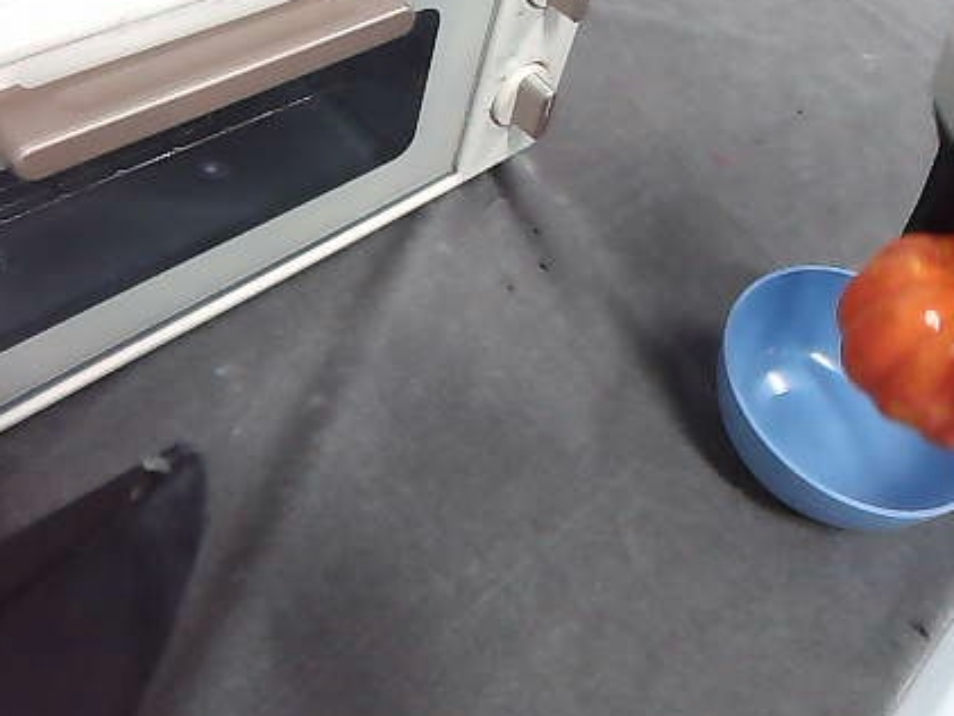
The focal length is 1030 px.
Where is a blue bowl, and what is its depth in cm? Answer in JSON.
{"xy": [803, 424], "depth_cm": 52.1}
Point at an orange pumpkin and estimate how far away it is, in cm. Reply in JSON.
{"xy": [948, 320], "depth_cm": 29.9}
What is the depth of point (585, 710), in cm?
40.5
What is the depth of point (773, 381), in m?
0.529
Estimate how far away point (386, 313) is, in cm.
50.0
